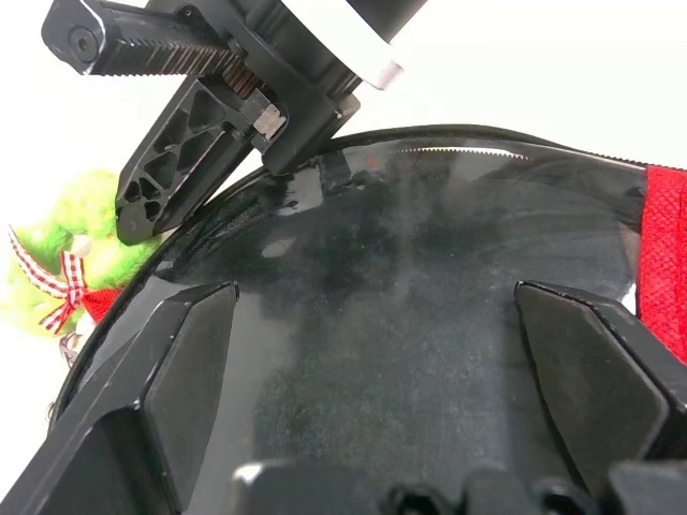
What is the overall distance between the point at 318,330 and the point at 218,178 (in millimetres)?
65

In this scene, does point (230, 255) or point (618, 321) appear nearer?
point (618, 321)

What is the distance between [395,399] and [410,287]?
0.104ft

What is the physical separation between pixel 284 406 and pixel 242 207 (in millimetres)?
70

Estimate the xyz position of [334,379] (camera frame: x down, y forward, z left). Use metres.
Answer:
(0.031, 0.108, 0.002)

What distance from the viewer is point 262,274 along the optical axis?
5.28 inches

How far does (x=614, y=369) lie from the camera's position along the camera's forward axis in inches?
2.72

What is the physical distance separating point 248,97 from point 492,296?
87 mm

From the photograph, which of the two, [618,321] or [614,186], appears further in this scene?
[614,186]

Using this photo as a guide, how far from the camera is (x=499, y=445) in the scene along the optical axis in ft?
0.288

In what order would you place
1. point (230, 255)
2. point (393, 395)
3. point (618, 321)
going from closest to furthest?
point (618, 321)
point (393, 395)
point (230, 255)

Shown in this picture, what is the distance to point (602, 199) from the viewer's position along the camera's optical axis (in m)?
0.114

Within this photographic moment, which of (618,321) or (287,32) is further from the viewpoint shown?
(287,32)

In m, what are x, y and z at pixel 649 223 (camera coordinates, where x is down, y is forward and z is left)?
(-0.009, 0.103, -0.076)

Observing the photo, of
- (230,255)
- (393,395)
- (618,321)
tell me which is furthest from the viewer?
(230,255)

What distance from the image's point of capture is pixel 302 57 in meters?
0.110

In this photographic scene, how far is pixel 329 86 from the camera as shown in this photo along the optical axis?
0.118 meters

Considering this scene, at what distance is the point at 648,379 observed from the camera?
0.063m

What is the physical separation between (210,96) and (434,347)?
0.093 m

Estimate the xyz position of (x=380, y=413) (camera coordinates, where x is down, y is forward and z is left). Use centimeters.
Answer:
(3.7, 10.0, -0.9)

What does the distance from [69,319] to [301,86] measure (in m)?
0.129

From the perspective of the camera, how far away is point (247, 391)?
0.359 feet

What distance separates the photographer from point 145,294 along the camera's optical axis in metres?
0.137
